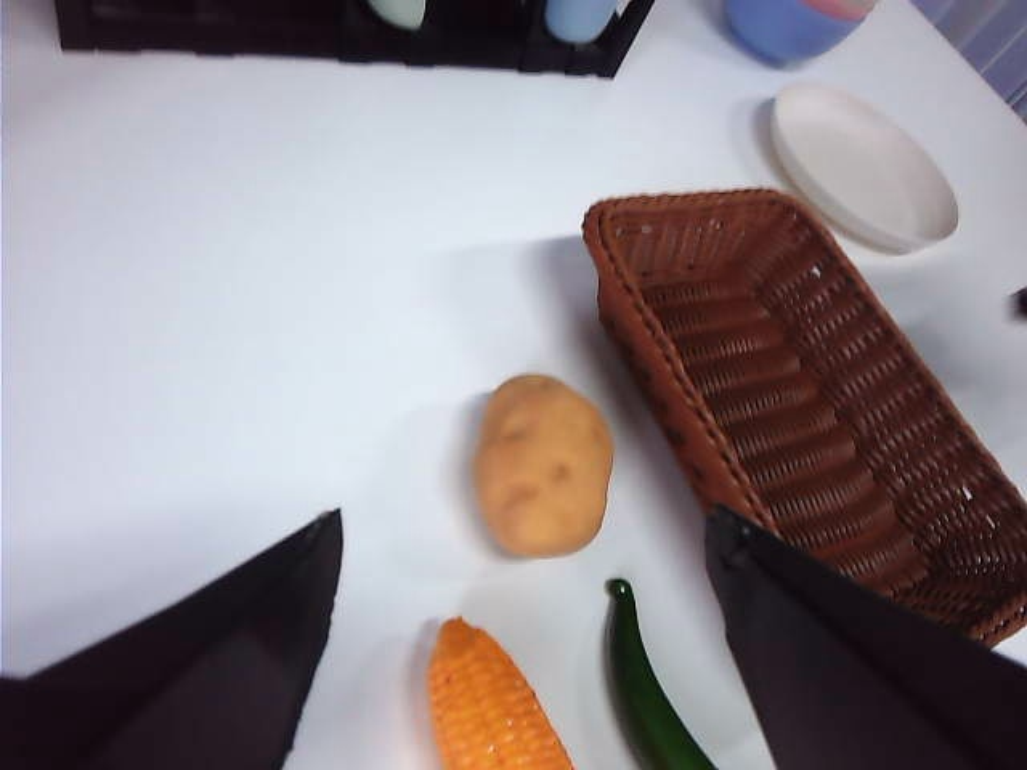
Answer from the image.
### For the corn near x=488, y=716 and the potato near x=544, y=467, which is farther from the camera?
In this photo, of the corn near x=488, y=716 and the potato near x=544, y=467, the more distant one is the potato.

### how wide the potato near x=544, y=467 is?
The width of the potato near x=544, y=467 is 64 millimetres.

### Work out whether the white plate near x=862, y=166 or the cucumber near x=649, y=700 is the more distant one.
In terms of distance to the camera, between the white plate near x=862, y=166 and the cucumber near x=649, y=700 the larger belongs to the white plate.

